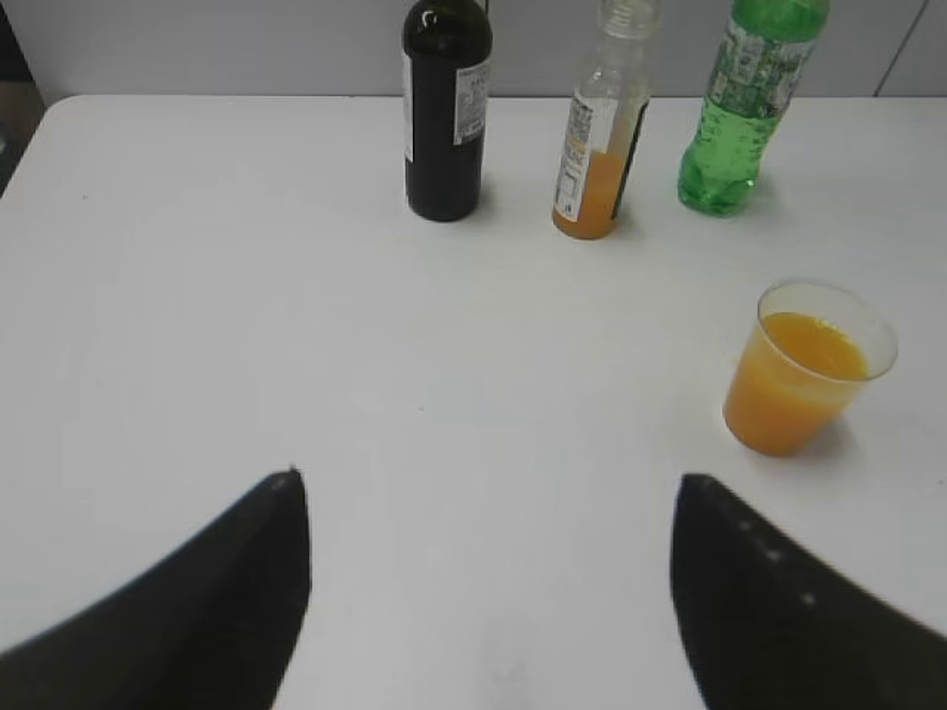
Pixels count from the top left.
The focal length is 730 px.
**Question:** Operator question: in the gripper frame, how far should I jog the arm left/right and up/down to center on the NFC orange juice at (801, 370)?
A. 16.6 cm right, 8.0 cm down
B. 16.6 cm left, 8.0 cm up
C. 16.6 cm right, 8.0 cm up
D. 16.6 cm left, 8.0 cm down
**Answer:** A. 16.6 cm right, 8.0 cm down

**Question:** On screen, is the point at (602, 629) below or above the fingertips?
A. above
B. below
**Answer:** B. below

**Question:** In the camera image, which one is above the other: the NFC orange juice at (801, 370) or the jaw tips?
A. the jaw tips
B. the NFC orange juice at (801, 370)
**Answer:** B. the NFC orange juice at (801, 370)

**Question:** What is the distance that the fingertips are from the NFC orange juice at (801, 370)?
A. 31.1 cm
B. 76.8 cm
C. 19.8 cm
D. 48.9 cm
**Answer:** A. 31.1 cm

